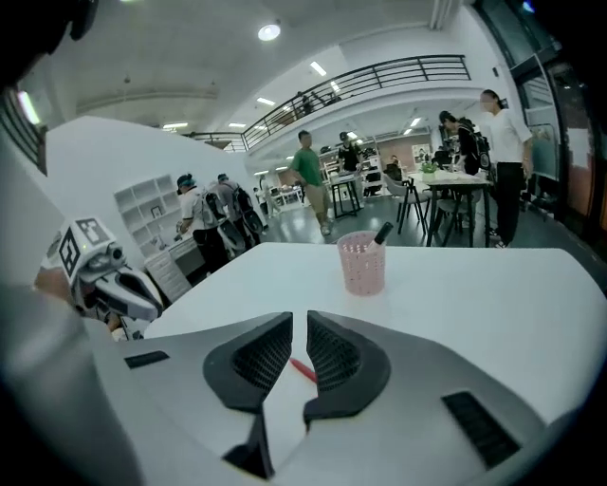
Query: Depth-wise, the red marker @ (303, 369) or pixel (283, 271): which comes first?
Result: the red marker @ (303, 369)
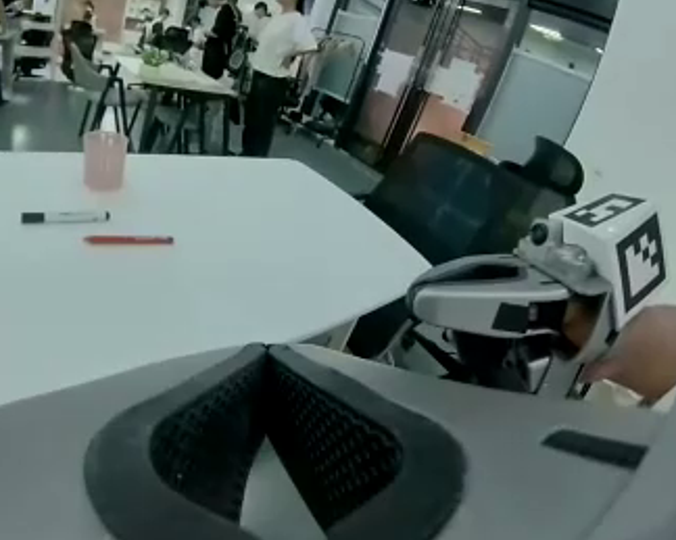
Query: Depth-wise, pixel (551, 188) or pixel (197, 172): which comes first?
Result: pixel (197, 172)
